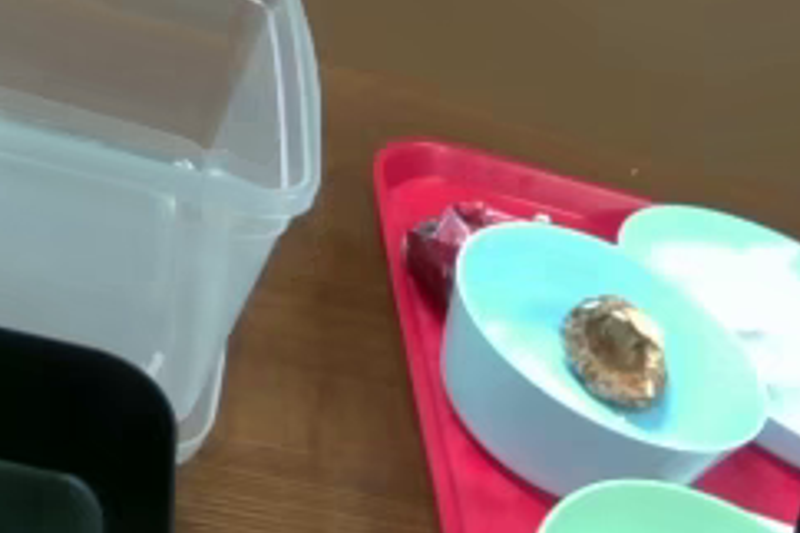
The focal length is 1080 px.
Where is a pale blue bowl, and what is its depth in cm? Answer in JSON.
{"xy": [563, 438], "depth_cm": 34.9}
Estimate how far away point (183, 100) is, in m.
0.464
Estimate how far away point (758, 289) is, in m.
0.541
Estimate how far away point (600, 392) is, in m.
0.414
